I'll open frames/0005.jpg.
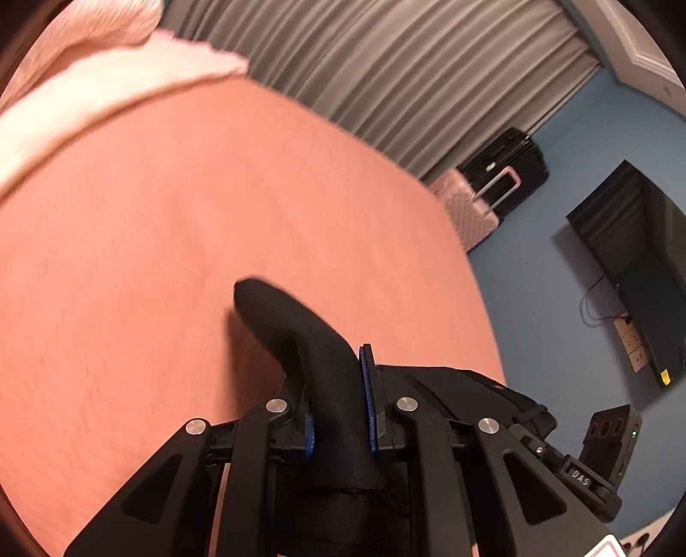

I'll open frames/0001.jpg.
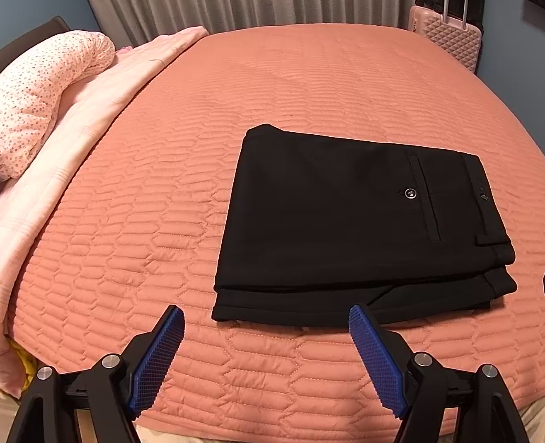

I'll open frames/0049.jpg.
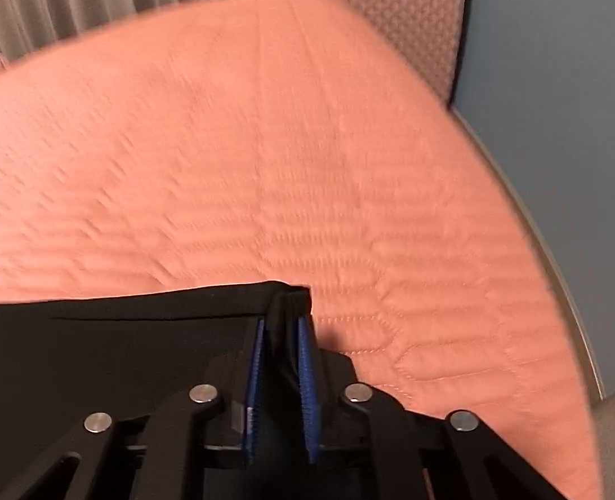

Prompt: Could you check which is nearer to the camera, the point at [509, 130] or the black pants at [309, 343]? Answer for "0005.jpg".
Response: The black pants at [309, 343]

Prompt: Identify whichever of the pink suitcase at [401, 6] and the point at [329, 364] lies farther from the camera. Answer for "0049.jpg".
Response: The pink suitcase at [401, 6]

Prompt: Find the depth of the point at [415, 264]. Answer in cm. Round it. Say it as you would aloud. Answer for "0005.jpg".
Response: Fifty-six centimetres

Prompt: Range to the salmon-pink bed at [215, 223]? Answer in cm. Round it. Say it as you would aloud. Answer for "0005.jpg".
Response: Thirty centimetres

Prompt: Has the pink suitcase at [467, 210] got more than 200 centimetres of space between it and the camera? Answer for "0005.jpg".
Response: Nope

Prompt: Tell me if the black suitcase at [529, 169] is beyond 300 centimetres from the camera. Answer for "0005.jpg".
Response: Nope

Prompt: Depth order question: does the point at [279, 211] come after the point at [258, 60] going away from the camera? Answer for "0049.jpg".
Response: Nope

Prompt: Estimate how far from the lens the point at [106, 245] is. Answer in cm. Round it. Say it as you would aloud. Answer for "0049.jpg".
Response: Twenty-one centimetres

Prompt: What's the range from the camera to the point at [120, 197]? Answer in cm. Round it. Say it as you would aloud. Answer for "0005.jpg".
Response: Twenty-two centimetres

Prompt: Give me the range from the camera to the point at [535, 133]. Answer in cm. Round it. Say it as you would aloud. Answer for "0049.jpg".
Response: Seventy-four centimetres

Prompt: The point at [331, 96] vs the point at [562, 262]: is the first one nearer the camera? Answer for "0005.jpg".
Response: Nope

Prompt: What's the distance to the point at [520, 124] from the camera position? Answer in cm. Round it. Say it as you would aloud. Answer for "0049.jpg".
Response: Seventy-nine centimetres

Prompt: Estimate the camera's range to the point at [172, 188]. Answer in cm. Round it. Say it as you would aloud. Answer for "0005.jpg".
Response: Twenty-eight centimetres

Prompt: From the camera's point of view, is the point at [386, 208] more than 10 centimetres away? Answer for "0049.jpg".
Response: Yep

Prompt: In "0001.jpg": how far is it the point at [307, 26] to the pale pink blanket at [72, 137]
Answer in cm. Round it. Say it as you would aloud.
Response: One hundred three centimetres

